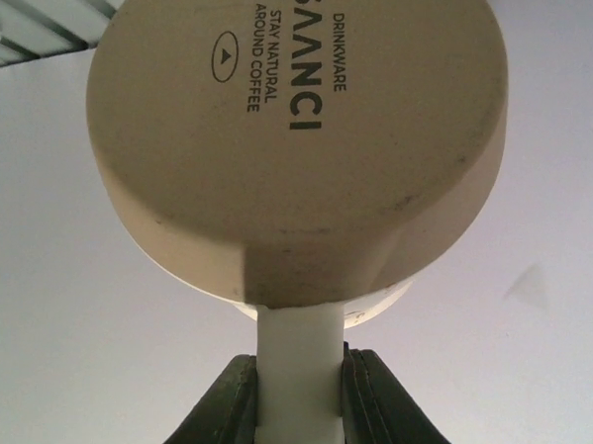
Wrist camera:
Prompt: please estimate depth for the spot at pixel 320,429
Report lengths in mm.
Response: It's roughly 80 mm from the lens.

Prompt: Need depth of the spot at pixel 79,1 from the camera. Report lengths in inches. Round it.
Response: About 7 in.

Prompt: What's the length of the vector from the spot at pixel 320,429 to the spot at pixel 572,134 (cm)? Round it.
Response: Close to 17 cm.

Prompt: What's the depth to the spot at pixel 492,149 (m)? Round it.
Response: That's 0.08 m.

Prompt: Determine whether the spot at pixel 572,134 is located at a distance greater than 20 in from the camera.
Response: no

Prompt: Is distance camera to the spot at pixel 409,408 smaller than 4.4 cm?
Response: no

